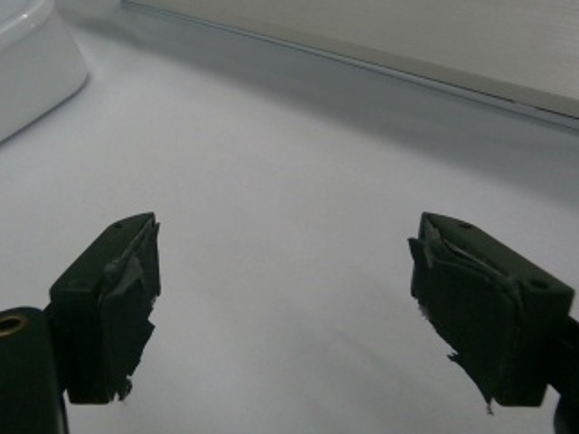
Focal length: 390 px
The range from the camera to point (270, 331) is 16 centimetres.
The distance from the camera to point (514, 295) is 7 centimetres.
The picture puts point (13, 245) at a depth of 21 centimetres.
